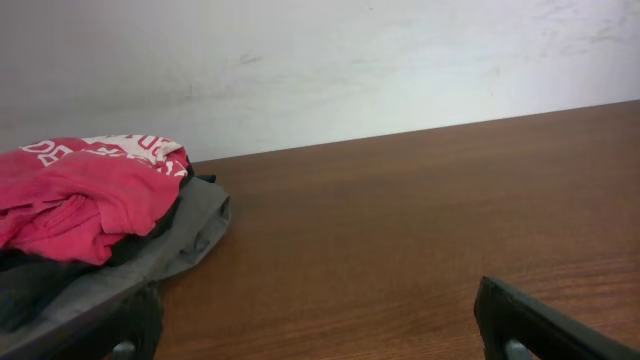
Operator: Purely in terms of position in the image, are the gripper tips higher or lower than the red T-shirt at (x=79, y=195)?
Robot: Lower.
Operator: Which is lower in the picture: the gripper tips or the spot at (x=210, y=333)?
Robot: The spot at (x=210, y=333).
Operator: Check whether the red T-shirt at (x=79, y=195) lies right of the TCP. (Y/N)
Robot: N.
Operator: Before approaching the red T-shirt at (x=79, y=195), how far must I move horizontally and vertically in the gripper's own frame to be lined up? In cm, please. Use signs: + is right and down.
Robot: -21.8, 6.8
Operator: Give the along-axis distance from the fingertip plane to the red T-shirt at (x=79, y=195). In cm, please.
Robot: 18.4
